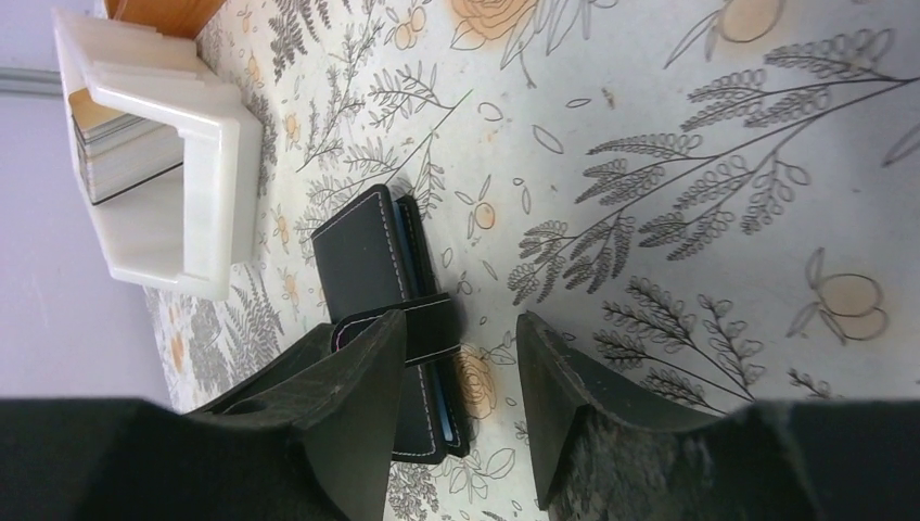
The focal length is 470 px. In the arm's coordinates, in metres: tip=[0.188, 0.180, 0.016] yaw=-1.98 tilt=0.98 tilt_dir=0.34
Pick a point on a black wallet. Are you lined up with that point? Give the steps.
Black wallet: at (369, 241)
Going straight down, the gripper lands at: (497, 311)
Gap right in the picture ≈ -0.054 m
Gap up in the picture ≈ 0.020 m
Picture right, in the arm's axes = (cos(yaw), sin(yaw)) = (cos(-1.98), sin(-1.98)) = (-0.398, -0.917)
Picture up, in the arm's axes = (-sin(yaw), cos(yaw)) = (0.917, -0.398)
Move = gap right · picture right + gap up · picture up = -0.054 · (-0.398, -0.917) + 0.020 · (0.917, -0.398) = (0.040, 0.042) m
Target = tip + move = (0.188, 0.180) + (0.040, 0.042) = (0.228, 0.222) m
Distance to move = √(0.040² + 0.042²) = 0.058 m
Lined up (within 0.02 m)? 0.058 ≥ 0.02, so no
